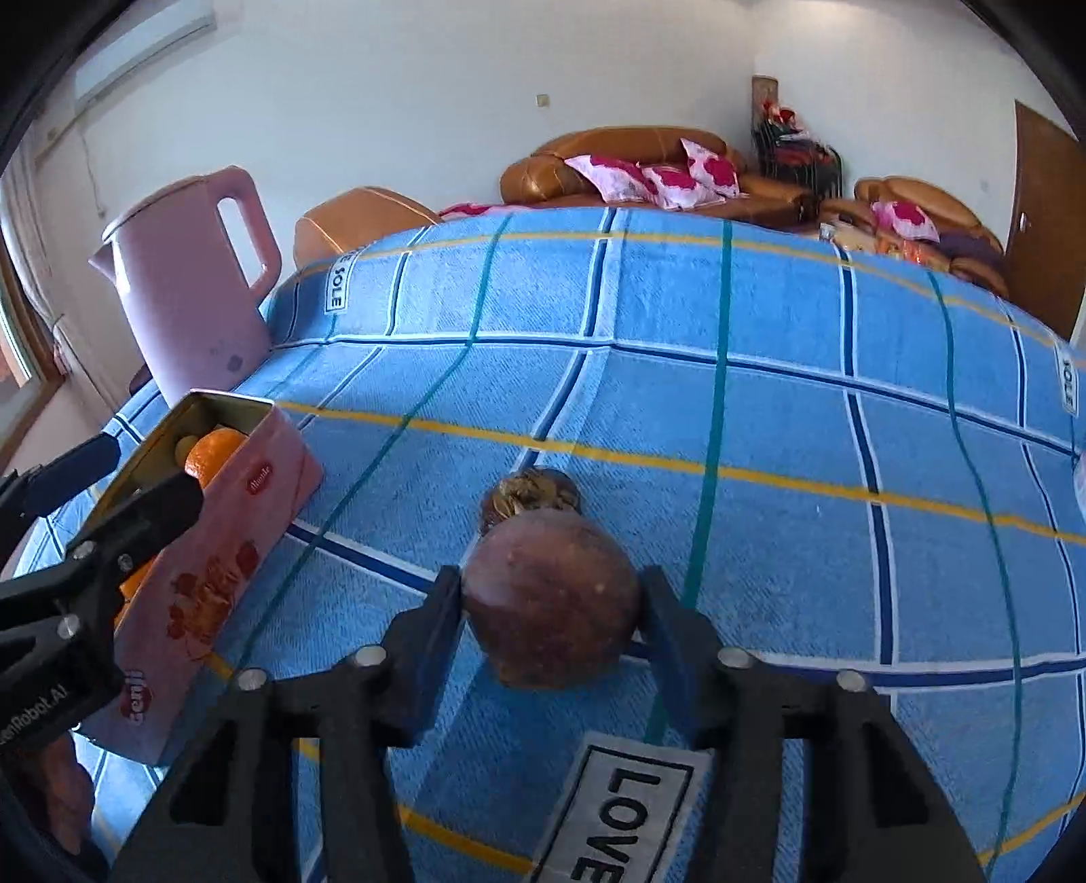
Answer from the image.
Input: If the image is covered over from the top downward, is the kettle hidden before the smooth reddish-brown round fruit @ column 552, row 596?
Output: yes
Input: Where should a robot be, left or right of the kettle, to push it away from the side edge of the picture it's nearest?
Output: left
Input: If you counted objects on each side of the photo's vertical midline, which side's count, left or right, would leave out the kettle?
Output: right
Input: Which of the smooth reddish-brown round fruit @ column 552, row 596 or the kettle could a straight wire from the camera reach using the shorter length?
Output: the smooth reddish-brown round fruit
